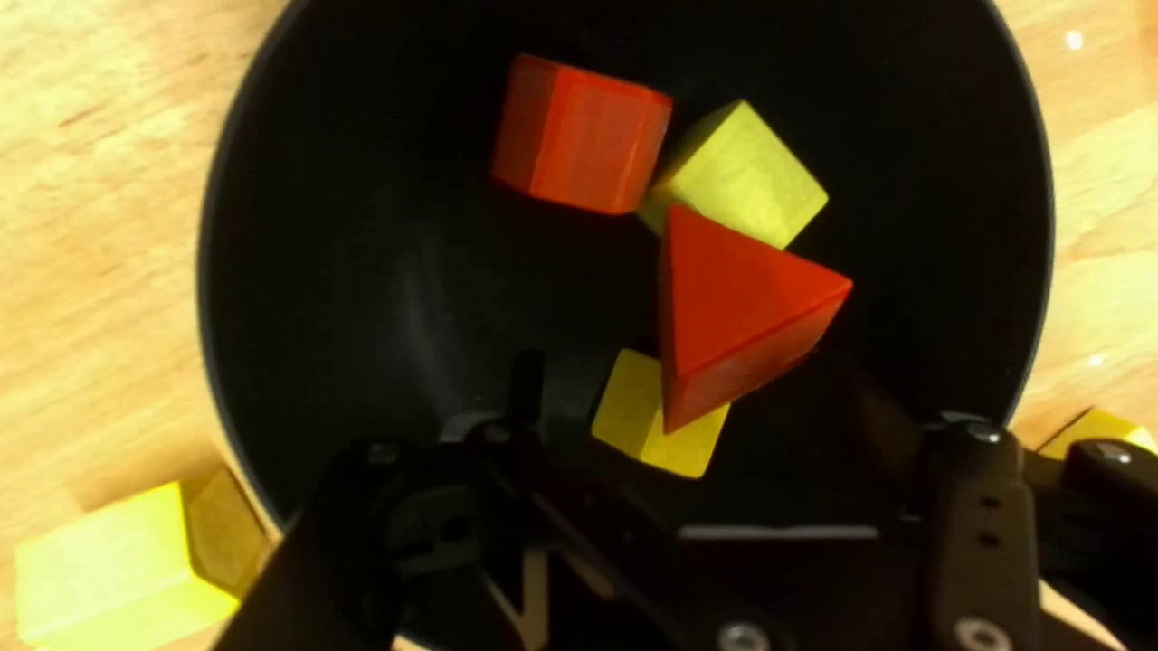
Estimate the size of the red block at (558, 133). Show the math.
Actual span ≈ 3.7 cm
Endpoints: (502, 118), (655, 159)
Span in the image = √((655 - 502)² + (159 - 118)²) = 158 px
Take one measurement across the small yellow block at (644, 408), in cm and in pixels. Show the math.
Actual span ≈ 3.4 cm
Endpoints: (603, 393), (717, 436)
Span in the image = √((717 - 603)² + (436 - 393)²) = 122 px
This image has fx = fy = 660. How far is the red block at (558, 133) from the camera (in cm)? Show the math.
Distance = focal length × actual span / span in the image = 660 × 3.7 / 158 = 15.5 cm
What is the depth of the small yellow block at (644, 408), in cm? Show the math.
Distance = focal length × actual span / span in the image = 660 × 3.4 / 122 = 18.4 cm
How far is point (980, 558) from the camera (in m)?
0.08
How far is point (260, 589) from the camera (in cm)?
8.3
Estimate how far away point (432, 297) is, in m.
0.18
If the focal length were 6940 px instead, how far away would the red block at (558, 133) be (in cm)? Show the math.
Distance = focal length × actual span / span in the image = 6940 × 3.7 / 158 = 162.5 cm
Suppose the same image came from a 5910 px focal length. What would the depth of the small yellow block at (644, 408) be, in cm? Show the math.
Distance = focal length × actual span / span in the image = 5910 × 3.4 / 122 = 164.7 cm
